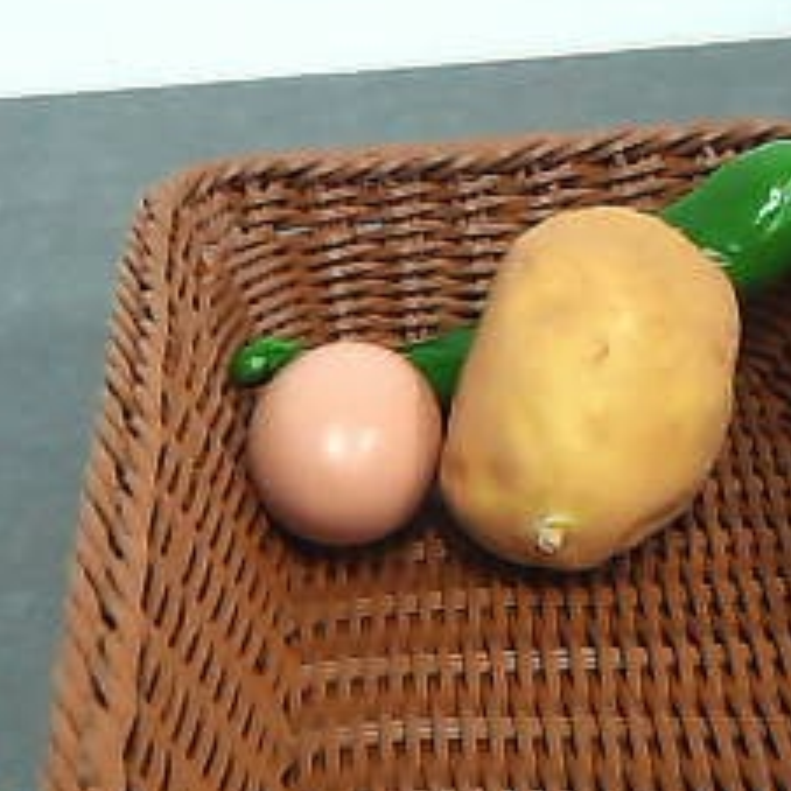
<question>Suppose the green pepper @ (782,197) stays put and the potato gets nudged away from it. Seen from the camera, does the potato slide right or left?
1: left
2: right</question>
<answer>1</answer>
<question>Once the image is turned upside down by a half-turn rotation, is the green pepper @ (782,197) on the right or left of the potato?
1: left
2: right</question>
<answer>1</answer>
